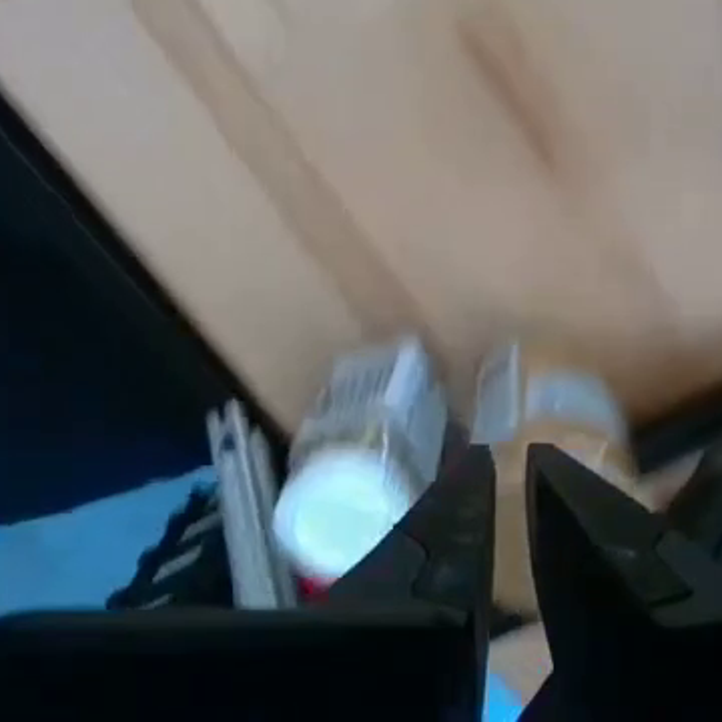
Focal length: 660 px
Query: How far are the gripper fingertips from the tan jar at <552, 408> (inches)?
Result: about 5.1 inches
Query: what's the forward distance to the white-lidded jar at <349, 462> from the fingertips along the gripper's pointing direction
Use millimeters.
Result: about 87 millimeters
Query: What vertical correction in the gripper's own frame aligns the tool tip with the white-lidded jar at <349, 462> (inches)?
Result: 1.8 inches down
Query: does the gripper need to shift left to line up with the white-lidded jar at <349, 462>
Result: yes
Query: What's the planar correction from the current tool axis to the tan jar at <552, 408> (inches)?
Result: 1.0 inches right; 1.6 inches down
